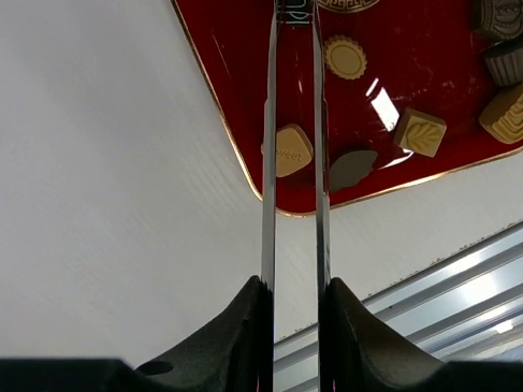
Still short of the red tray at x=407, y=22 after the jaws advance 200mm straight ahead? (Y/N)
N
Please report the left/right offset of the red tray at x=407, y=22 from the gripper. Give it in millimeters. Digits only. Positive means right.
56
